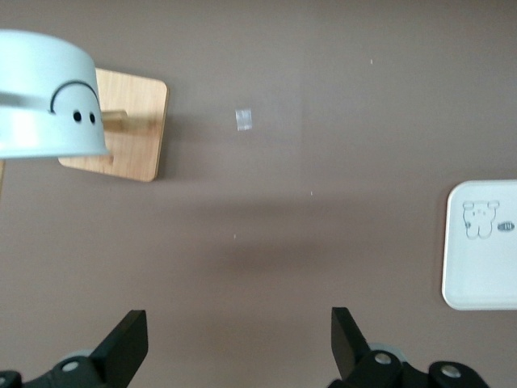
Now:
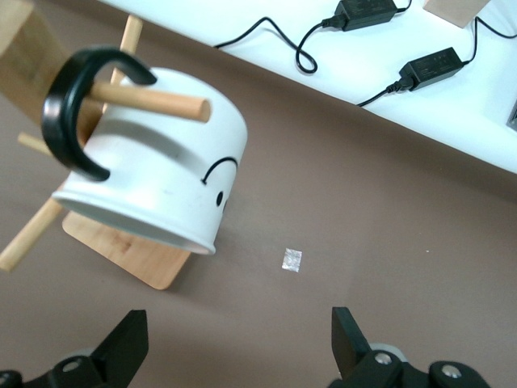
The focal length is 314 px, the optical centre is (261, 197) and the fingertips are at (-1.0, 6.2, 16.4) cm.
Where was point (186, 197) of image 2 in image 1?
[44, 128]
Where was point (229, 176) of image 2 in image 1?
[78, 96]
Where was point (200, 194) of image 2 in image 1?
[54, 121]
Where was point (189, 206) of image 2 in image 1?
[50, 132]
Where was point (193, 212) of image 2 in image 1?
[56, 135]
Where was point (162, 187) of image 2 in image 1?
[23, 128]
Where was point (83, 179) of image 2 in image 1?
out of view
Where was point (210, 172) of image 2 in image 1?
[53, 102]
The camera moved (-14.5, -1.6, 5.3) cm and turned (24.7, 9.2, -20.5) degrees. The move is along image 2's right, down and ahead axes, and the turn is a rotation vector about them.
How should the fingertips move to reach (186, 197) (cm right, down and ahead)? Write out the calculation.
Same point in image 1: (44, 128)
Lens distortion: small
Corrected for the turn = (44, 128) rotated by (-24.7, -9.2, 20.5) degrees = (-6, 176)
Parallax in x = -6 − 186 = -192 px
Pixels from centre = -6 − 261 = -267 px
Depth = (focal length × move right − pixels from centre × move ahead) ÷ parallax = (314 × (-14.5) − (-267) × 5.3) ÷ (-192) = (-4553 − (-1415.1)) ÷ (-192) = -3137.9 ÷ (-192) = 16.3 cm
Right of the camera = (x − centre x) × depth ÷ focal length = (186 − 261) × 16.3 ÷ 314 = -3.9 cm
Down from the camera = (y − centre y) × depth ÷ focal length = (197 − 197) × 16.3 ÷ 314 = 0.0 cm
From the fingertips = (right, down, depth) − fingertips = (-3.9, 0.0, 16.3) − (-1.0, 6.2, 16.4) = (-2.9, -6.2, -0.1) cm
Between the fingers? no
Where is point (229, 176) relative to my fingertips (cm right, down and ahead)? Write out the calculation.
Same point in image 1: (78, 96)
Lens distortion: small
Corrected for the turn = (78, 96) rotated by (-24.7, -9.2, 20.5) degrees = (50, 162)
Parallax in x = 50 − 229 = -179 px
Pixels from centre = 50 − 261 = -211 px
Depth = (focal length × move right − pixels from centre × move ahead) ÷ parallax = (314 × (-14.5) − (-211) × 5.3) ÷ (-179) = (-4553 − (-1118.3)) ÷ (-179) = -3434.7 ÷ (-179) = 19.2 cm
Right of the camera = (x − centre x) × depth ÷ focal length = (229 − 261) × 19.2 ÷ 314 = -2.0 cm
Down from the camera = (y − centre y) × depth ÷ focal length = (176 − 197) × 19.2 ÷ 314 = -1.3 cm
From the fingertips = (right, down, depth) − fingertips = (-2.0, -1.3, 19.2) − (-1.0, 6.2, 16.4) = (-1.0, -7.5, 2.8) cm
Between the fingers? no
